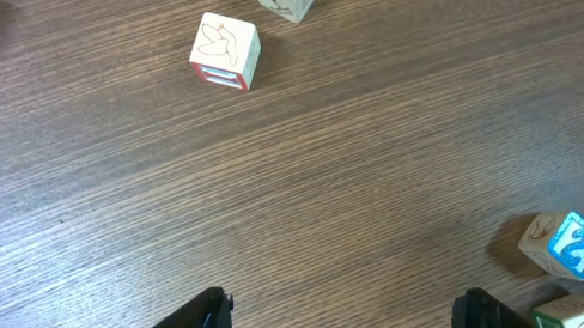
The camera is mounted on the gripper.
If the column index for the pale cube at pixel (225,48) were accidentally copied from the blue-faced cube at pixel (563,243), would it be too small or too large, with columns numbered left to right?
too large
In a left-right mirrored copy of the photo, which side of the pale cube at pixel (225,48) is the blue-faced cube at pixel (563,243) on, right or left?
left
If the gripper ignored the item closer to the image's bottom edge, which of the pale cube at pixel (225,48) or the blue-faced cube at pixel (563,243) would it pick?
the pale cube
